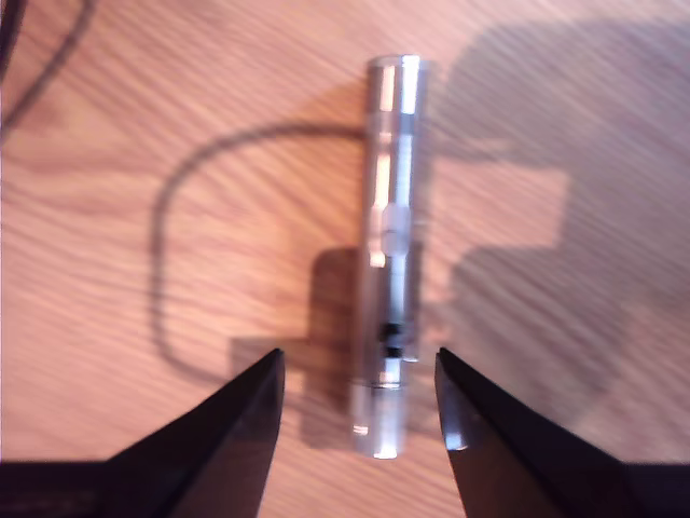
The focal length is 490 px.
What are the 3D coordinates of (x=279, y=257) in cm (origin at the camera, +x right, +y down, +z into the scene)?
(-2.2, 0.0, 14.9)

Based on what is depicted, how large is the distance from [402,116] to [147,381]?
0.113m

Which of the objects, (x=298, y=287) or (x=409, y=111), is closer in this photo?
(x=409, y=111)

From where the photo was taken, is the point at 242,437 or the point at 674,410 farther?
the point at 674,410

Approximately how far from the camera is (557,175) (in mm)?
143

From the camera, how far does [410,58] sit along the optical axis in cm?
12.5

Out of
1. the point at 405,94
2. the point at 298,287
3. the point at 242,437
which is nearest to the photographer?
the point at 242,437

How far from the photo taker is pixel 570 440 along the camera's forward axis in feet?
0.280

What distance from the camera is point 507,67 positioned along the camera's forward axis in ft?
0.457

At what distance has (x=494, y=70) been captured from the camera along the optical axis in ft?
0.458

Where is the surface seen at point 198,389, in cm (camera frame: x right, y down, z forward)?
(-4.9, 4.1, 15.7)

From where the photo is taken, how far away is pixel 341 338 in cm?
15.2

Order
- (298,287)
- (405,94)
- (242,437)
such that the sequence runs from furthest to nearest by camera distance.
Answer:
(298,287) > (405,94) > (242,437)

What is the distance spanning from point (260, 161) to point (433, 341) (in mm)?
76

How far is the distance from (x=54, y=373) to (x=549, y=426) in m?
0.148

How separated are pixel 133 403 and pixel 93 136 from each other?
0.084 meters

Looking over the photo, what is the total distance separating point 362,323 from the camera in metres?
0.139

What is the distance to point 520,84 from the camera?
0.140 metres

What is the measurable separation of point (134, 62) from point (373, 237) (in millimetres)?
87

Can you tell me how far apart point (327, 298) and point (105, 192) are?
74 mm

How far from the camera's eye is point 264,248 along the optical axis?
0.489 ft

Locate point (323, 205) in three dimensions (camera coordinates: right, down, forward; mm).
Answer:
(-8, -16, 147)

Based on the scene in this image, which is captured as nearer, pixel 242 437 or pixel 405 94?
pixel 242 437
